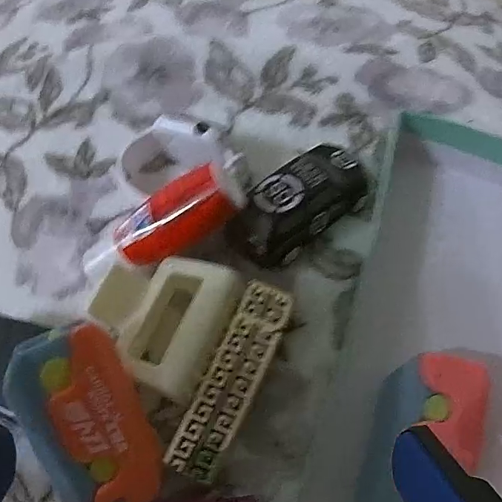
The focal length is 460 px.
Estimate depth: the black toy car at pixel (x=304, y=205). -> Around 181 mm.
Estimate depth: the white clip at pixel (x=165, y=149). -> Around 222 mm.
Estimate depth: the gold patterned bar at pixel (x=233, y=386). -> Around 166 mm.
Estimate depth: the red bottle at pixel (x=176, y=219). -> Around 176 mm.
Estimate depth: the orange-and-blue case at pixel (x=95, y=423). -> Around 145 mm.
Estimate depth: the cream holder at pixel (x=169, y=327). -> Around 173 mm.
